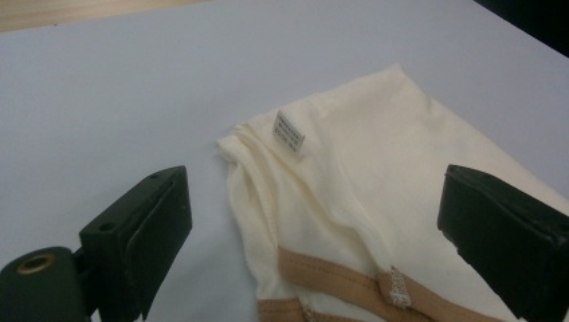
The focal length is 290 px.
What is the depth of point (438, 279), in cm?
12.7
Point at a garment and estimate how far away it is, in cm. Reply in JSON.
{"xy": [354, 259], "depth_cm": 12.1}
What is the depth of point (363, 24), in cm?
25.7
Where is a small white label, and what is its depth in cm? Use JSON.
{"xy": [285, 130], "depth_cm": 13.7}
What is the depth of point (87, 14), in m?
0.232
